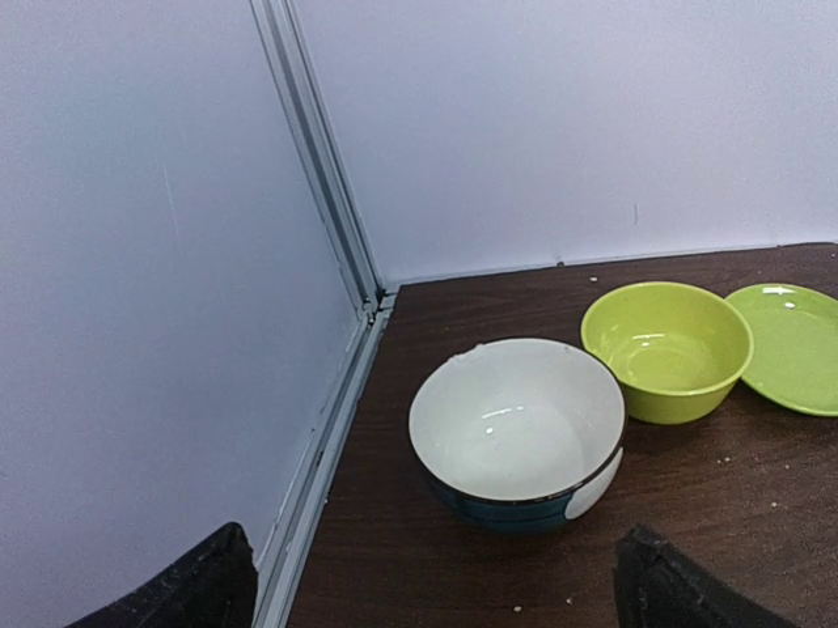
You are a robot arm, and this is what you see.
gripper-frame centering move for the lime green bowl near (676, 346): 18 centimeters to the right / 4 centimeters down
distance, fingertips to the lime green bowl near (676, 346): 27 centimeters
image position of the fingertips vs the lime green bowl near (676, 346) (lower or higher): lower
